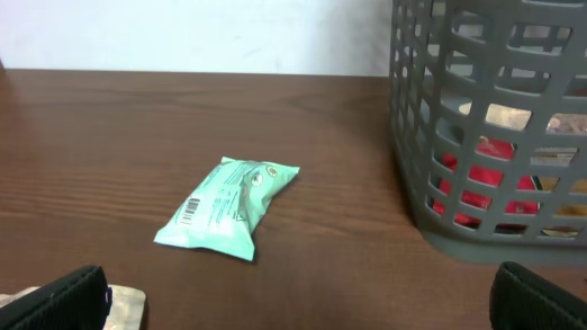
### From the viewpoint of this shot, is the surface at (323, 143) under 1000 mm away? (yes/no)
yes

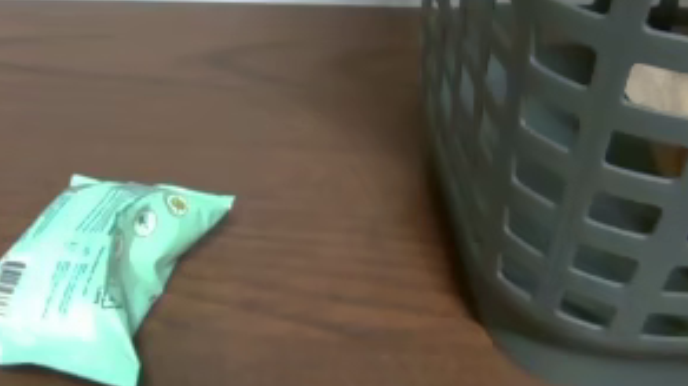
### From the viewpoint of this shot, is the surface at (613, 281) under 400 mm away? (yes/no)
yes

